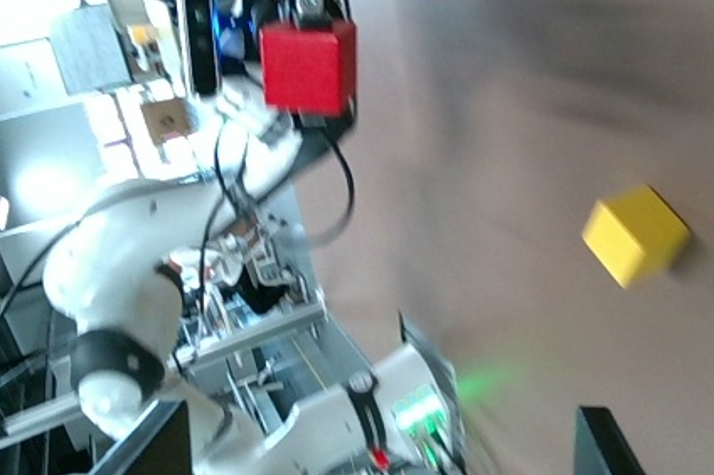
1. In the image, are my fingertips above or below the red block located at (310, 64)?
below
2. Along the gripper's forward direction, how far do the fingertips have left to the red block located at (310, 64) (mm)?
331
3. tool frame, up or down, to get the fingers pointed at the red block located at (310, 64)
up
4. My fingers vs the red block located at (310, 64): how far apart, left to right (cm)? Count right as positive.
-7.5
